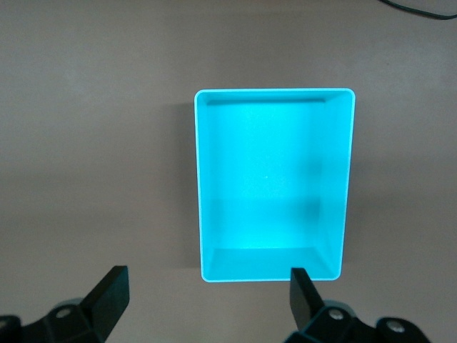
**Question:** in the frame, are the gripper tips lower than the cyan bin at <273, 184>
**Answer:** yes

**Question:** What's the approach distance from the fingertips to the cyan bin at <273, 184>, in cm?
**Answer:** about 34.7 cm

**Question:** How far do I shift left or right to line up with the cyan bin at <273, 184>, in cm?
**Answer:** right by 9.4 cm

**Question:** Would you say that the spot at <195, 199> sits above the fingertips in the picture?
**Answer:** yes

